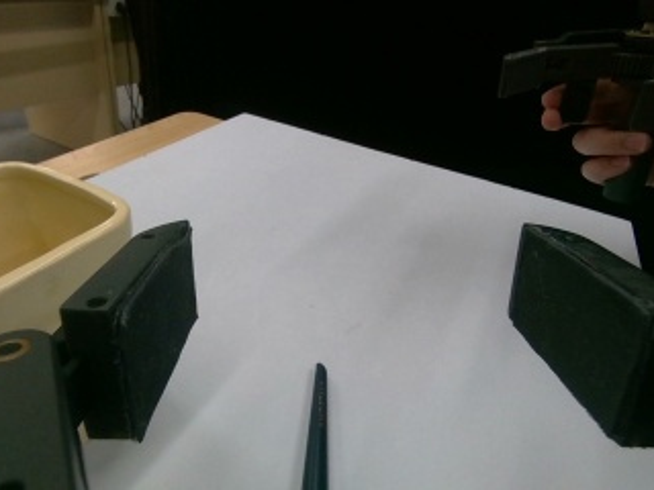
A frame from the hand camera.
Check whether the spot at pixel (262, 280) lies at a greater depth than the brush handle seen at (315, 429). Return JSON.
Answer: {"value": true}
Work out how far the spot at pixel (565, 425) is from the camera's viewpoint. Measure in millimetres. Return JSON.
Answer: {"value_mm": 258}
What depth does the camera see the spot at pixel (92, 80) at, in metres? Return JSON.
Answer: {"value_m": 1.660}
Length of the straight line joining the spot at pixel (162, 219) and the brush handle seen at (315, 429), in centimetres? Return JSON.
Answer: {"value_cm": 23.8}
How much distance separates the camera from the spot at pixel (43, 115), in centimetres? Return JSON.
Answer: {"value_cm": 196.4}
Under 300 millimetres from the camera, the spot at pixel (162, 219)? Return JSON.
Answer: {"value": false}
